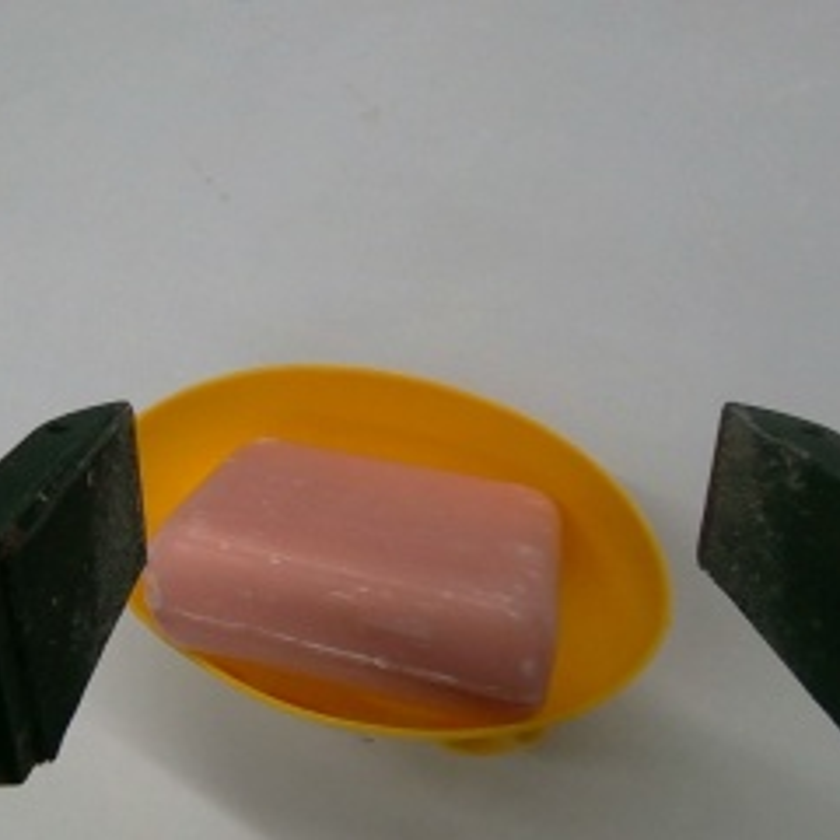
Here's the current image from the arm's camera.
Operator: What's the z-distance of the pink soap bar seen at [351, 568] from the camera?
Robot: The pink soap bar seen at [351, 568] appears at a camera distance of 13.6 centimeters.
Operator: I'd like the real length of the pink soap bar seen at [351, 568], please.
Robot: The object referred to as the pink soap bar seen at [351, 568] is roughly 7.2 centimeters long.
